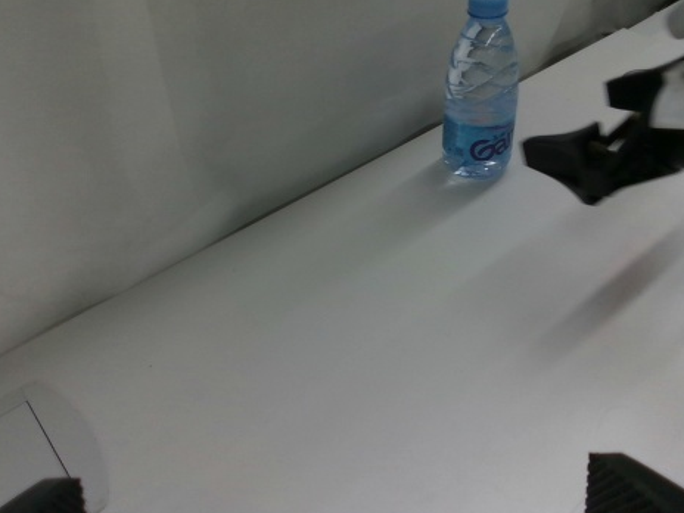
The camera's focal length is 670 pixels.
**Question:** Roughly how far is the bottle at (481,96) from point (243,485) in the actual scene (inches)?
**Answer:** 14.4 inches

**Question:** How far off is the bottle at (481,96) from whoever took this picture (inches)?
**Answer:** 22.5 inches

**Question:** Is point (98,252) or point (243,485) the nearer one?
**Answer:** Point (243,485)

